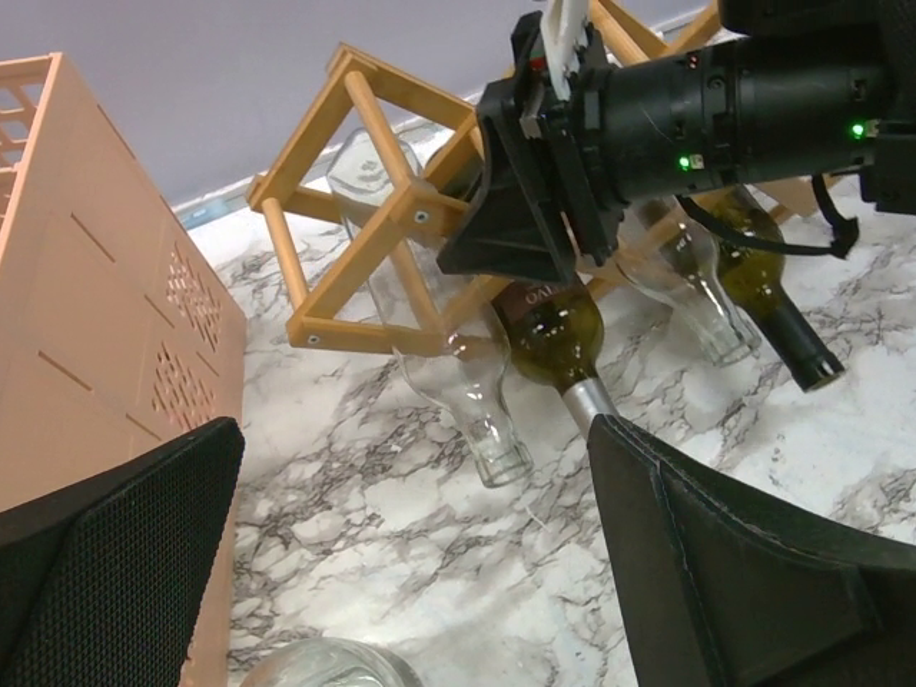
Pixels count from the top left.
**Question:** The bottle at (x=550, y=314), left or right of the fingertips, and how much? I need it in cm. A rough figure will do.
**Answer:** right 8

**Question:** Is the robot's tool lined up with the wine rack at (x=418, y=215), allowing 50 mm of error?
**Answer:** no

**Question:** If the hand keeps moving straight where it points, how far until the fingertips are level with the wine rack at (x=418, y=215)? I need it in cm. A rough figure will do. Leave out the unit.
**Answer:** 17

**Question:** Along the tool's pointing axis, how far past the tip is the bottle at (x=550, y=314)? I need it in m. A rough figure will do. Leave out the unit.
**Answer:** 0.20

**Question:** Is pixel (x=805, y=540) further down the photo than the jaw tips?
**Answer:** yes

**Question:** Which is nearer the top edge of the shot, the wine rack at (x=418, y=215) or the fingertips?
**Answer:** the wine rack at (x=418, y=215)

